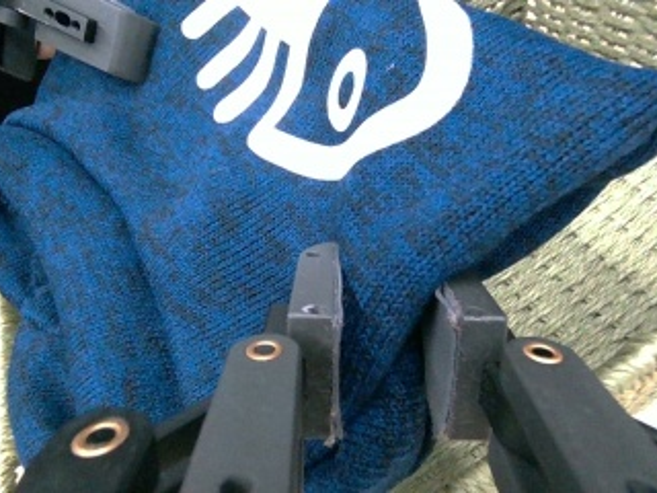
What depth does the camera see the spot at pixel [222, 33] at? (Unit: centimetres) Leave out the unit.
Answer: 16.3
Quick one: depth of the spot at pixel [74, 245]? (Unit: centimetres) Leave out the unit.
Answer: 14.0
distance from camera to the spot at pixel [382, 142]? (Unit: centimetres) Leave out the unit.
Answer: 9.6
Which is further off, the spot at pixel [621, 459] or the spot at pixel [140, 342]?
Answer: spot at pixel [140, 342]
closer one? the spot at pixel [327, 409] / the spot at pixel [637, 319]
Answer: spot at pixel [327, 409]
If you stretched a string from the spot at pixel [382, 142] straight to the spot at pixel [621, 459], how long would it be? (Unit: centimetres) Leave out the unit.
Answer: 7.0
